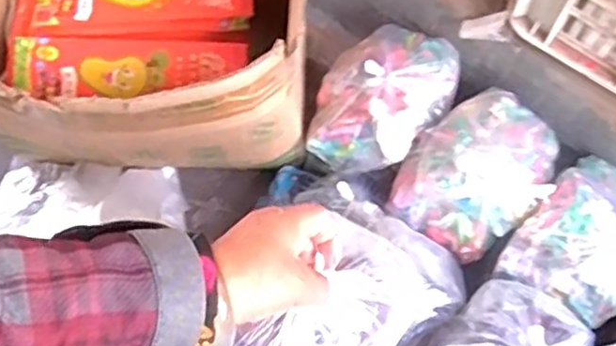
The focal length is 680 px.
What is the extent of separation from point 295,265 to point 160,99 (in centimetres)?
26.0

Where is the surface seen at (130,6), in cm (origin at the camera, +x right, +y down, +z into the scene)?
(-20.1, -18.9, 77.6)

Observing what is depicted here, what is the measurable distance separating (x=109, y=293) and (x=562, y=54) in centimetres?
53.5

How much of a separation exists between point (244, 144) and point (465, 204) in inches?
9.58

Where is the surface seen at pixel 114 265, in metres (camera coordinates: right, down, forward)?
(-0.106, 0.051, 0.366)

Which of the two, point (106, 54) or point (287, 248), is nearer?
point (287, 248)

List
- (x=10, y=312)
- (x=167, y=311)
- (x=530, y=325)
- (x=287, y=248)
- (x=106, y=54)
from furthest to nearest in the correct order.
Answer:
(x=106, y=54), (x=530, y=325), (x=287, y=248), (x=167, y=311), (x=10, y=312)

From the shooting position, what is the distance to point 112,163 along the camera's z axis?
2.597 feet

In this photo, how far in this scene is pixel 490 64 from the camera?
779 mm

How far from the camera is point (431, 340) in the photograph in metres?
0.66

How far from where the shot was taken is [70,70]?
728mm

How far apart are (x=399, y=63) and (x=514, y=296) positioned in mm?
281

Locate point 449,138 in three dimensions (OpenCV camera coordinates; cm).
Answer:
(14.7, -3.6, 71.2)

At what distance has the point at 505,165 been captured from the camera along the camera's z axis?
695 mm

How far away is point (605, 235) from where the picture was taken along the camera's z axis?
26.12 inches

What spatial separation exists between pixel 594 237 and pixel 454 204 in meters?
0.14

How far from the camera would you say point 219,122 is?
0.67m

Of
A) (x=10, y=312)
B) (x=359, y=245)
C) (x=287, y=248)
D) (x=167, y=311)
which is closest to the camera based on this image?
(x=10, y=312)

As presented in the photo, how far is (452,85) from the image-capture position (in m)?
0.76

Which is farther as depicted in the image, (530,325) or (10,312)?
(530,325)

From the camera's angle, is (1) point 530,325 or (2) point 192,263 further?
(1) point 530,325

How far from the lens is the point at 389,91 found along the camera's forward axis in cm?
73.4

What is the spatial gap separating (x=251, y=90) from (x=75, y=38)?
244 millimetres
